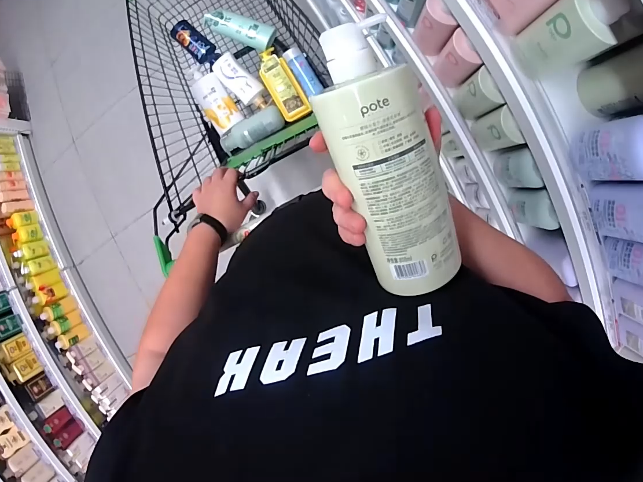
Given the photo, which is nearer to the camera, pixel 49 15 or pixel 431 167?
pixel 431 167

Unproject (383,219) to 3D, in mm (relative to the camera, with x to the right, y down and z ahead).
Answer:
(46, -16, 259)

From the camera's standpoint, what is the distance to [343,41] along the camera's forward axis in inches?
8.86

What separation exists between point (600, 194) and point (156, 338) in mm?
647

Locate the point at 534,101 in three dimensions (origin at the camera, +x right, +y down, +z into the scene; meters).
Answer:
(0.310, -0.196, 0.418)

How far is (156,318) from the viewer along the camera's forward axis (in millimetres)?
456

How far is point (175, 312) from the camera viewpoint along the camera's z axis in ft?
1.51

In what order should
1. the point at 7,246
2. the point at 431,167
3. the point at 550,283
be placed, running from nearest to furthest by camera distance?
1. the point at 431,167
2. the point at 550,283
3. the point at 7,246

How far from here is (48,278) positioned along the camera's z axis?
56.10 inches

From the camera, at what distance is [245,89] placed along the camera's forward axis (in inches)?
39.20

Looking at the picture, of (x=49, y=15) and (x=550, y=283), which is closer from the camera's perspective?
(x=550, y=283)

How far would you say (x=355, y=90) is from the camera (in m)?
0.22

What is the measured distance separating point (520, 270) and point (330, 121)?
271 mm

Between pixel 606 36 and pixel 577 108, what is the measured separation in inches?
7.61

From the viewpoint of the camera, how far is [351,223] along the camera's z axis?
0.898 ft

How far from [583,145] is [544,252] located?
13.16 inches

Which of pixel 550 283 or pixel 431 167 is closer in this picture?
pixel 431 167

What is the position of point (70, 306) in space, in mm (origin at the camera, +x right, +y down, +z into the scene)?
(-1325, 372, 1512)

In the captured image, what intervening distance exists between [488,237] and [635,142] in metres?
0.23

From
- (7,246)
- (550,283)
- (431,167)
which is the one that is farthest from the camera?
(7,246)

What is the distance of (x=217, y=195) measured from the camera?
23.97 inches

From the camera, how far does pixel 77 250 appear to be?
5.414 ft

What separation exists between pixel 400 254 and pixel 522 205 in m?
0.52
